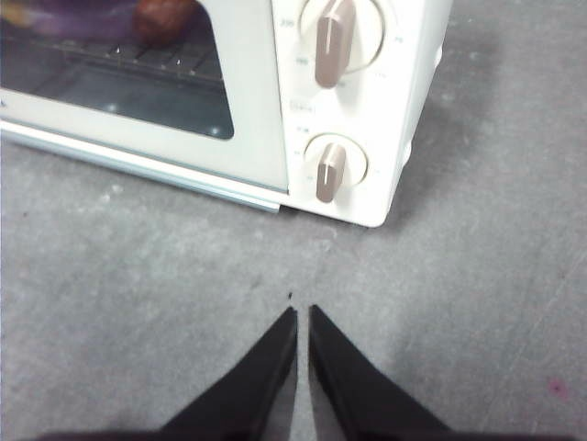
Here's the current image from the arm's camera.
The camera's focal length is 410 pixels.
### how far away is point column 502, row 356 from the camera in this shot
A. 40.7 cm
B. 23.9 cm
B. 23.9 cm

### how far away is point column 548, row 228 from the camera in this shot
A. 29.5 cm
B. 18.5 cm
A. 29.5 cm

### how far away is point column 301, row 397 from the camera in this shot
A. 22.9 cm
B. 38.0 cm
A. 22.9 cm

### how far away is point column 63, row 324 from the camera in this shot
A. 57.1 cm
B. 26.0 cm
B. 26.0 cm

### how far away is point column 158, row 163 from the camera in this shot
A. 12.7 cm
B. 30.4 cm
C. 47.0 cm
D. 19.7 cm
B. 30.4 cm

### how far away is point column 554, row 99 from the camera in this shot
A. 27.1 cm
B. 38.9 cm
B. 38.9 cm

